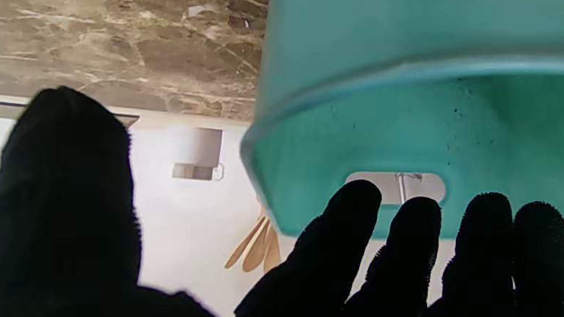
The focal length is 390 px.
[INFO] the spot at (234, 265) z-depth: 0.514 m
[INFO] depth to the spot at (30, 92): 0.451 m
[INFO] the spot at (184, 282) vs the spot at (194, 86) closest: the spot at (194, 86)
[INFO] the spot at (21, 88)–the spot at (216, 246) distance: 0.274 m
[INFO] estimated depth of the spot at (125, 63): 0.369 m
[INFO] deeper of the spot at (216, 246) and the spot at (21, 88): the spot at (216, 246)
